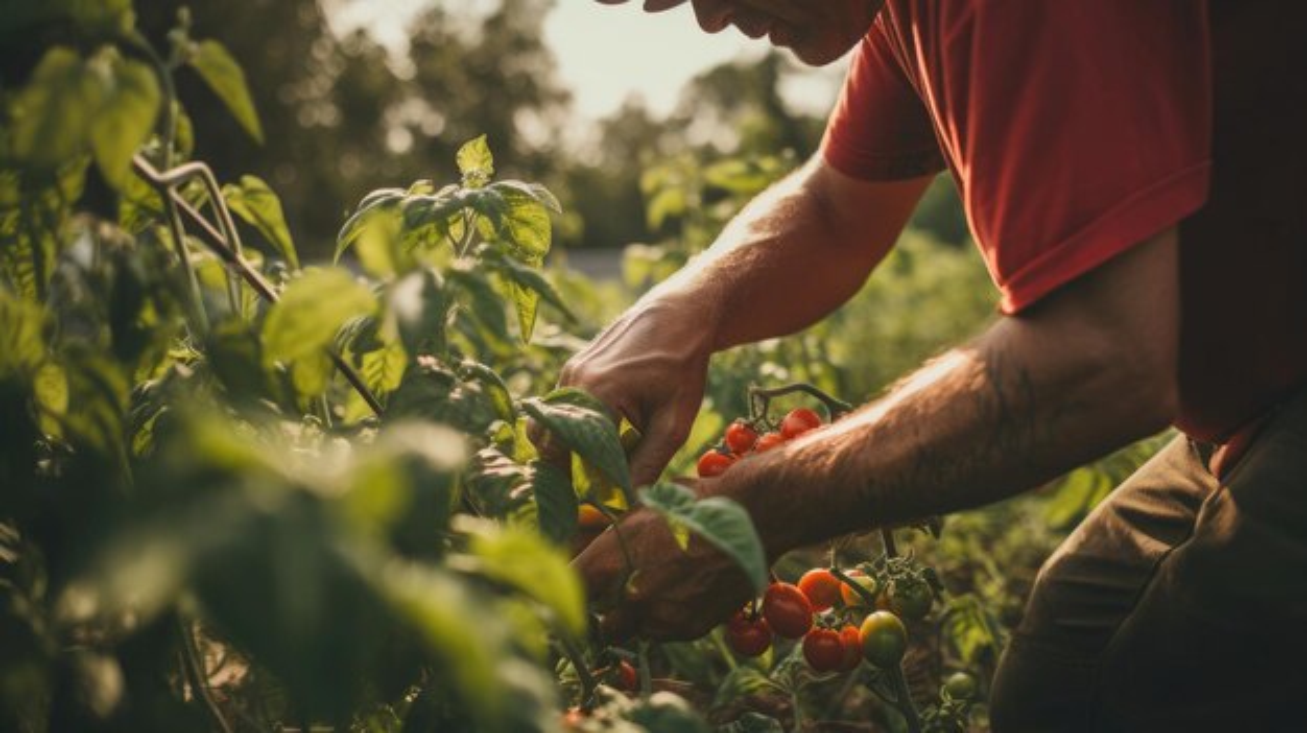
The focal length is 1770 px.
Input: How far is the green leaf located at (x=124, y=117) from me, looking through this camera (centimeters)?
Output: about 92.1 cm
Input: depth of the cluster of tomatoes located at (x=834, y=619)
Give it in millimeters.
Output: about 1298 mm
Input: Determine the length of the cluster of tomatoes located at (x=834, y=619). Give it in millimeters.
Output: about 142 mm
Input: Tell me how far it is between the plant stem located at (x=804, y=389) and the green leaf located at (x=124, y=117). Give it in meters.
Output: about 0.539 m
